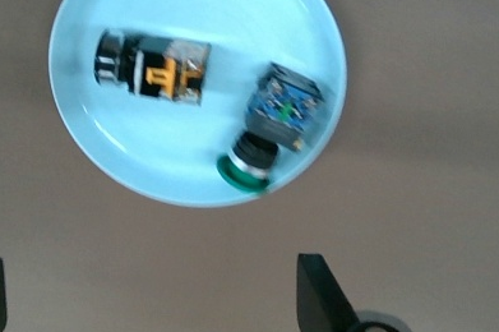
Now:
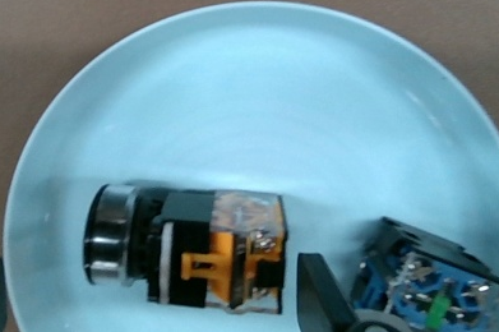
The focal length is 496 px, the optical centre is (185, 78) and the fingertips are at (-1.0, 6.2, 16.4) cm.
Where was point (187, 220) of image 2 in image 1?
[151, 51]
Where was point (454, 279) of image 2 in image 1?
[295, 95]
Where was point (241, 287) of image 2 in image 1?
[178, 89]
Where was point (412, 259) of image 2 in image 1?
[275, 83]
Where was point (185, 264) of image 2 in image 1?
[149, 74]
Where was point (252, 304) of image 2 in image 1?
[184, 98]
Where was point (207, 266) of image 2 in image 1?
[160, 76]
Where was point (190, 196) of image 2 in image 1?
[156, 39]
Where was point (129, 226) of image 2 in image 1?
[120, 53]
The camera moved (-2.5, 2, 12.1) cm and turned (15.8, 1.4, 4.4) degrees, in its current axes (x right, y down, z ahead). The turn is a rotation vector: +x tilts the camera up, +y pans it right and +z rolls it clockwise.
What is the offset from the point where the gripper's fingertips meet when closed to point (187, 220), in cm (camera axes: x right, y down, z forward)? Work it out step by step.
Match in image 1: (151, 51)
Lens distortion: small
Without the rotation = (151, 51) rotated by (-15.8, -1.4, -4.4) degrees = (141, 193)
Shift in x = 141 - 187 = -46 px
Pixels from centre = 141 - 185 = -44 px
Depth = (focal length * move right - pixels from centre * move ahead) / shift = (496 * (-2.5) - (-44) * 12.1) / (-46) = (-1240 - (-532.4)) / (-46) = -707.6 / (-46) = 15.4 cm
Right of the camera = (x - centre x) * depth / focal length = (187 - 185) * 15.4 / 496 = 0.1 cm
Down from the camera = (y - centre y) * depth / focal length = (220 - 78) * 15.4 / 496 = 4.4 cm
From the fingertips = (right, down, depth) - fingertips = (0.1, 4.4, 15.4) - (-1.0, 6.2, 16.4) = (1.1, -1.8, -1.0) cm
Between the fingers? no
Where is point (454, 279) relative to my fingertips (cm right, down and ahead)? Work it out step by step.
Match in image 1: (295, 95)
Lens distortion: small
Without the rotation = (295, 95) rotated by (-15.8, -1.4, -4.4) degrees = (294, 228)
Shift in x = 294 - 454 = -160 px
Pixels from centre = 294 - 185 = 109 px
Depth = (focal length * move right - pixels from centre * move ahead) / shift = (496 * (-2.5) - 109 * 12.1) / (-160) = (-1240 - 1318.9) / (-160) = -2558.9 / (-160) = 16.0 cm
Right of the camera = (x - centre x) * depth / focal length = (454 - 185) * 16.0 / 496 = 8.7 cm
Down from the camera = (y - centre y) * depth / focal length = (279 - 78) * 16.0 / 496 = 6.5 cm
From the fingertips = (right, down, depth) - fingertips = (8.7, 6.5, 16.0) - (-1.0, 6.2, 16.4) = (9.7, 0.3, -0.4) cm
Between the fingers? no
